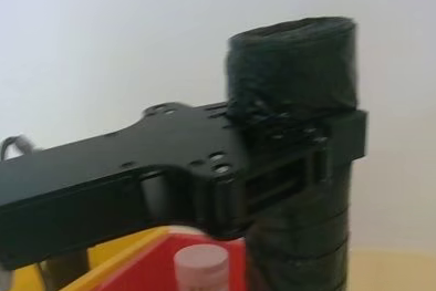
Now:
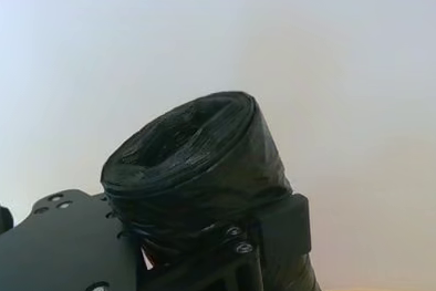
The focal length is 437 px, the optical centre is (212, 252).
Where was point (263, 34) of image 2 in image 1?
[319, 11]
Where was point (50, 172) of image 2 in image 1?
hidden
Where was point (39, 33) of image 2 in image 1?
[110, 6]
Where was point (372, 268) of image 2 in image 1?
[405, 237]
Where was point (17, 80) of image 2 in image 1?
[85, 48]
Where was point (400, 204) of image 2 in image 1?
out of view
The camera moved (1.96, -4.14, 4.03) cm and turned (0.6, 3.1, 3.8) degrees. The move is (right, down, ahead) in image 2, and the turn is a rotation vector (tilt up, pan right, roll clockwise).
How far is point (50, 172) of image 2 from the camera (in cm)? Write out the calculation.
Same point in image 1: hidden, so can't triangulate
Estimated depth: about 54.1 cm
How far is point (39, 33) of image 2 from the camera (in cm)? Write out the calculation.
Same point in image 1: (110, 6)
Lens distortion: small
Without the rotation = (110, 6) rotated by (-0.6, -3.1, -3.8) degrees = (69, 16)
Parallax in x = 69 - 39 = 30 px
Pixels from centre = 69 - 212 = -143 px
Depth = (focal length * move right - pixels from centre * move ahead) / parallax = (437 * 1.96 - (-143) * 4.03) / 30 = (856.52 - (-576.29)) / 30 = 1432.81 / 30 = 47.8 cm
